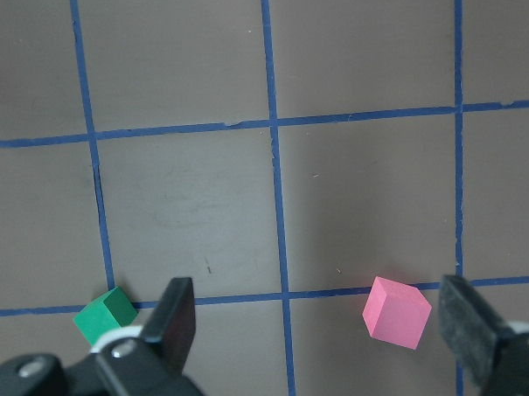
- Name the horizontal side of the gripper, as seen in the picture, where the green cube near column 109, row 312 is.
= left
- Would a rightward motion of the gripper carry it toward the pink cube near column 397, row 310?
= yes
